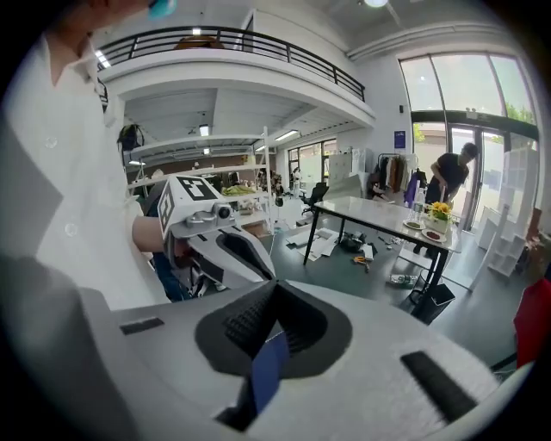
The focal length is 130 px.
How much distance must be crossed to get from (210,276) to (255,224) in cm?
229.1

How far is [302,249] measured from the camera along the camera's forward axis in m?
1.82

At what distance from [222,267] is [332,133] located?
536.2cm

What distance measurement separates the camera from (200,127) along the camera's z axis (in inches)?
98.13

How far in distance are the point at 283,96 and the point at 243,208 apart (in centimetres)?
214.5

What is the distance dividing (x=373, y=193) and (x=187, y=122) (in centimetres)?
537.7

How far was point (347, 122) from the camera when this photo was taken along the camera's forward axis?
3.41 metres

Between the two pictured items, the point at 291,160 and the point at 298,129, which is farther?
the point at 291,160

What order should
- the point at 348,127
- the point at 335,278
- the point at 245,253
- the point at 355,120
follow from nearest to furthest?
the point at 245,253 < the point at 335,278 < the point at 355,120 < the point at 348,127

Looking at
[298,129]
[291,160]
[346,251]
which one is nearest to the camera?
[346,251]

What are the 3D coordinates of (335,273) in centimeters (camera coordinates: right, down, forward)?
(66.4, 63.9, 130.8)

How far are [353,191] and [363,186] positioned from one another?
0.34 meters

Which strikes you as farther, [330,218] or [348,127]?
[348,127]

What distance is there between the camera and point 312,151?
17.016 ft

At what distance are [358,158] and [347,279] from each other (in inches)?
139.20

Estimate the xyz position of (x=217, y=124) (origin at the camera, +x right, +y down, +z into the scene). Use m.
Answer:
(-1.610, -2.532, 2.985)

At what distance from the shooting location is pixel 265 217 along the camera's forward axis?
89.82 inches

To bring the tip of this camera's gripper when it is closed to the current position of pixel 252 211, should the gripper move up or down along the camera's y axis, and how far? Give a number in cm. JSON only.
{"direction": "up", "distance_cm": 14.1}

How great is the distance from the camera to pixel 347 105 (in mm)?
2155

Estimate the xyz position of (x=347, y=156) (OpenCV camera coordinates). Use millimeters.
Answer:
(2242, -1872, 3570)

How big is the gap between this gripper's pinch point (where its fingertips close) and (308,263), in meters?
1.57

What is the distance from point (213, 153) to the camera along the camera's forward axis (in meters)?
5.10

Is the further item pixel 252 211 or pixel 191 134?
pixel 191 134

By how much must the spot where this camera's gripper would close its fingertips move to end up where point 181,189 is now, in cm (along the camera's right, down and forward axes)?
(-12.5, -9.0, 5.1)

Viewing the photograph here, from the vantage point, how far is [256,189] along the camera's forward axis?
2.44 metres

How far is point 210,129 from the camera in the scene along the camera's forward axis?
3128mm

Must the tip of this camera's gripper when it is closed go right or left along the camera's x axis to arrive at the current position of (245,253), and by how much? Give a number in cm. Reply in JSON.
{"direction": "left", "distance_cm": 3.7}
